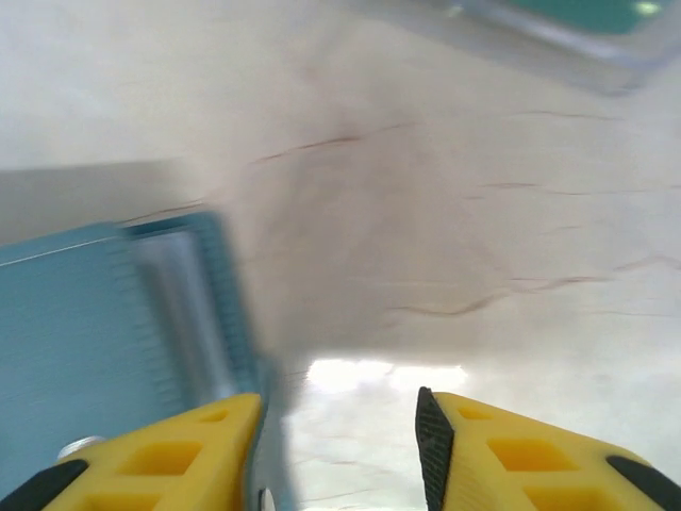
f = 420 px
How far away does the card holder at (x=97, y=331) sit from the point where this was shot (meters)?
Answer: 0.093 meters
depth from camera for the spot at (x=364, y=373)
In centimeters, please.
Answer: 11.5 centimeters
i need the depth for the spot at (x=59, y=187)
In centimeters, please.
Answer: 10.7 centimeters
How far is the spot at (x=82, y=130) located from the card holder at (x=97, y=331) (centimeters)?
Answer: 5.0 centimeters
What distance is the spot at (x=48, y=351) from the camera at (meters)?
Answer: 0.093 meters
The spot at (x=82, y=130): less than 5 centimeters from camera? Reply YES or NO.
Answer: NO
